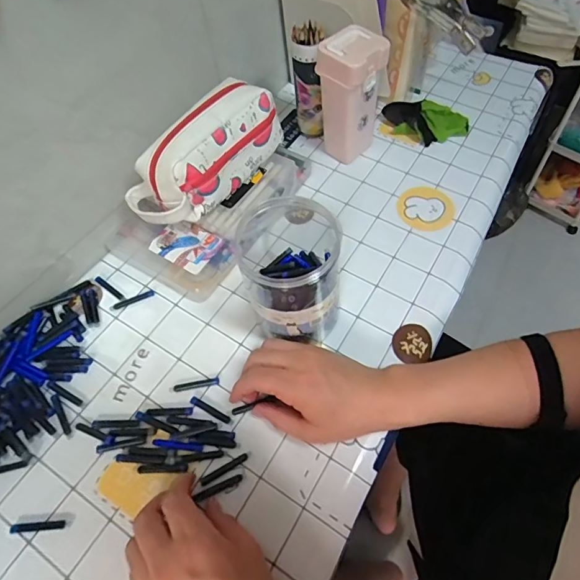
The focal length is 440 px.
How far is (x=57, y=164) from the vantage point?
50.0 cm

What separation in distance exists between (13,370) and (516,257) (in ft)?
4.771

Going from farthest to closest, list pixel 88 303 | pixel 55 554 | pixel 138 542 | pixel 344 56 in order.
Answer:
pixel 88 303 > pixel 344 56 > pixel 55 554 > pixel 138 542

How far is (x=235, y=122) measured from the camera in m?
0.516

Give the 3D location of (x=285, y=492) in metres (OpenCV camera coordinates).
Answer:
(-0.001, 0.188, 0.442)

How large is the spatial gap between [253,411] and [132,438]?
0.121 meters

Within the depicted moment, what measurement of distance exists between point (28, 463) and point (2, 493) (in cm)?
2.9

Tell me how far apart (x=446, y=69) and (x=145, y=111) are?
1.832ft

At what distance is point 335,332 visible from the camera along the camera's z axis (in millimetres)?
519

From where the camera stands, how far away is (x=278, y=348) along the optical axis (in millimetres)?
455

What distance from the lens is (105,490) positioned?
457 mm

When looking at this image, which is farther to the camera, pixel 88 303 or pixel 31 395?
pixel 88 303

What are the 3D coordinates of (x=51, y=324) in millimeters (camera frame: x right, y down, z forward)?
(-274, 36, 546)

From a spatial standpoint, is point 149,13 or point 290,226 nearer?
point 149,13

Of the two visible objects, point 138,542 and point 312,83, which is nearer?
point 138,542

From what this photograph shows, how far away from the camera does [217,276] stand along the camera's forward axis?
558 millimetres

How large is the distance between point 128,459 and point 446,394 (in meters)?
0.313

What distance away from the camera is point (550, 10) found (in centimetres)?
102.1

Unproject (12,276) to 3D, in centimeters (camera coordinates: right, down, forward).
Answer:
(-30.8, -1.9, 52.6)

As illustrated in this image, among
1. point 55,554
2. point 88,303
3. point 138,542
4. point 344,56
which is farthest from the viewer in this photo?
point 88,303

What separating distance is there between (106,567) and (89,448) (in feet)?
0.337

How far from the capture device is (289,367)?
16.77 inches

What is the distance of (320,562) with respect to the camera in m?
0.417
